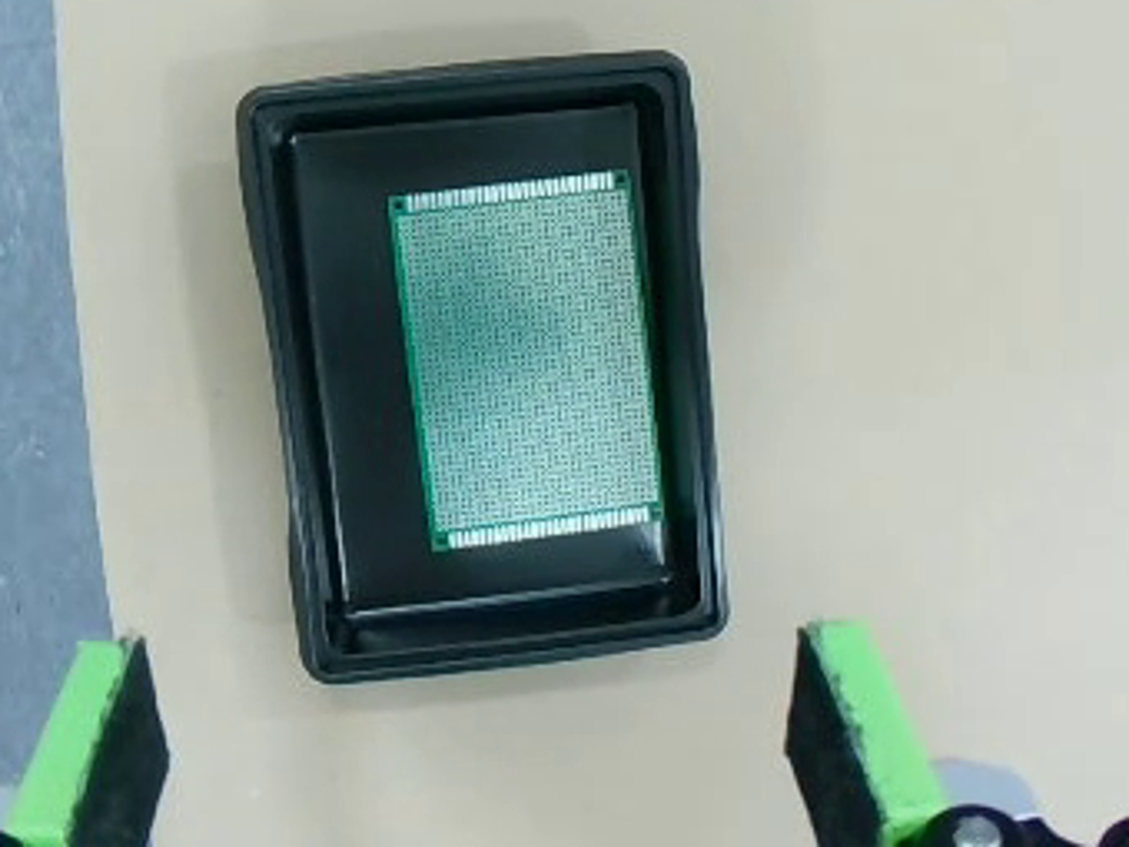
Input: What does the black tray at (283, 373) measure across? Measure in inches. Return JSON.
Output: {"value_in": 5.2}
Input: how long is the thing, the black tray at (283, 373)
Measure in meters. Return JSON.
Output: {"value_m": 0.192}
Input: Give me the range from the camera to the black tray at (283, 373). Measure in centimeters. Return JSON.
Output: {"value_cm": 35.9}
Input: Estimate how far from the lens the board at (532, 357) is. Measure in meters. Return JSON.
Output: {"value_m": 0.394}
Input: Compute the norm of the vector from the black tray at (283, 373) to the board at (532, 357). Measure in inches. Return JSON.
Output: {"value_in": 3.3}
